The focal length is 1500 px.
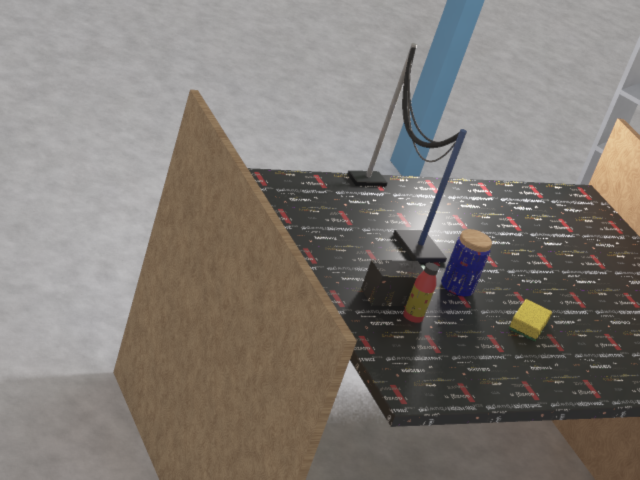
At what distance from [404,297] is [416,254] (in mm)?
219

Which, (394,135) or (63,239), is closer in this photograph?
(63,239)

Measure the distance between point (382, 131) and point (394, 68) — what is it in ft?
7.98

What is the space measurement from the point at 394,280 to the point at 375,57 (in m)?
2.98

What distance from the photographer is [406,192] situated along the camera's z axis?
376.9cm

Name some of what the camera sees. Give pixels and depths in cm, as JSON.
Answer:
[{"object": "box", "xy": [390, 281], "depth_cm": 325.0}, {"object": "bottle", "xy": [421, 294], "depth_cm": 322.9}]

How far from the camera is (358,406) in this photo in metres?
4.05

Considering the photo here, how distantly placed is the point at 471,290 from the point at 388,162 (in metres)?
1.98

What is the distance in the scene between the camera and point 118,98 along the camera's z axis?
203.25 inches

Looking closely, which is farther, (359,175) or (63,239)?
(63,239)

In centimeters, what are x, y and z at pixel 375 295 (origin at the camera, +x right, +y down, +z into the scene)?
(12.0, 12.0, 325.8)

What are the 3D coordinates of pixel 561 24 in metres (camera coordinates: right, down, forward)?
(1.140, -1.017, 7.089)

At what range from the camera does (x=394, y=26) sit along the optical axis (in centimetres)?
645.9

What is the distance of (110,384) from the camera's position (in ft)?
12.55

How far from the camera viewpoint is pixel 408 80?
3.59 meters

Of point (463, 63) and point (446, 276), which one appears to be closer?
point (446, 276)

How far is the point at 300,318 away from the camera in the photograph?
9.636 feet

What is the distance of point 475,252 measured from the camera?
334.9 cm
